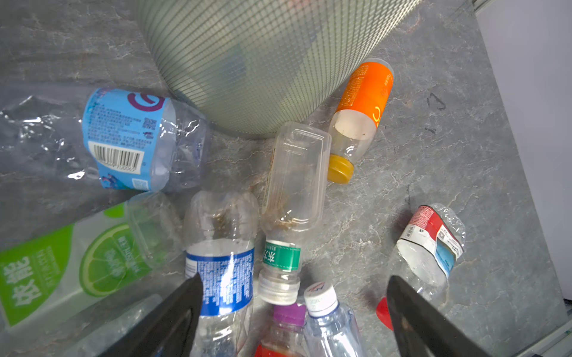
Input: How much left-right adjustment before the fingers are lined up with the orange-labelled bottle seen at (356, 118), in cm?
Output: right 8.2 centimetres
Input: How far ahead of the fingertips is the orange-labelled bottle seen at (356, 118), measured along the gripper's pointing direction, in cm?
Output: 18.1 centimetres
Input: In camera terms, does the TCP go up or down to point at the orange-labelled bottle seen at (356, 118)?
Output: up
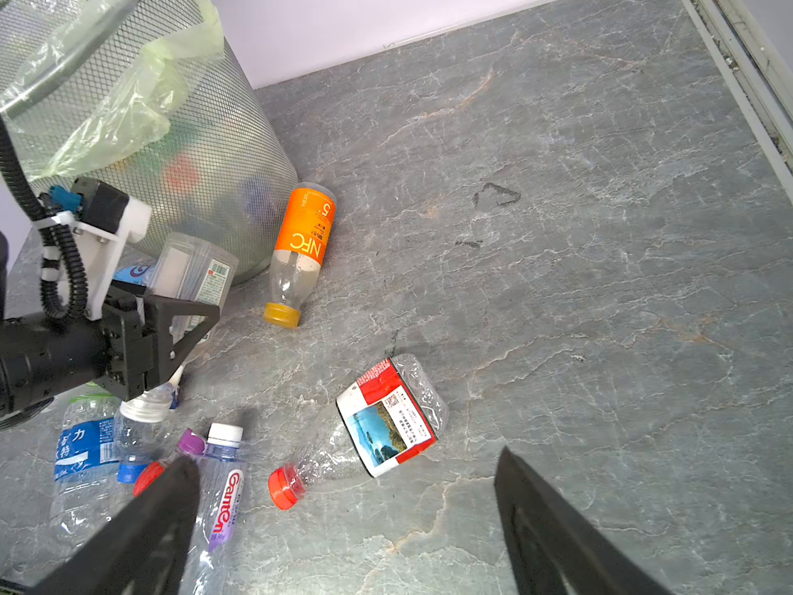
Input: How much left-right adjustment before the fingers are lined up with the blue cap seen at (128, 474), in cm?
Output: left 22.9 centimetres
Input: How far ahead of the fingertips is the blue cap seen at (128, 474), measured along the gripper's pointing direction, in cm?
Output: 18.4 centimetres
